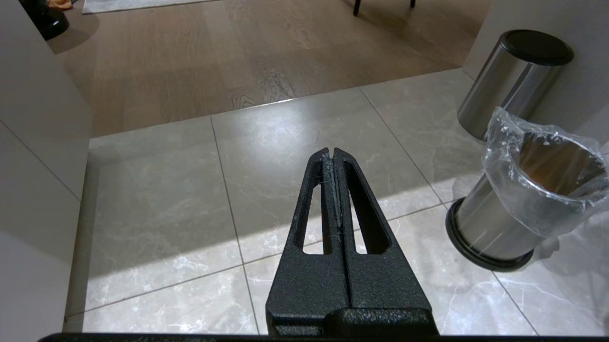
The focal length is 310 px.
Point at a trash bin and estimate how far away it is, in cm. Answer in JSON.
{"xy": [529, 56], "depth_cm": 88.6}
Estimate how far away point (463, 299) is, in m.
0.748
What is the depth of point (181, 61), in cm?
142.4
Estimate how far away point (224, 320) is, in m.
0.712
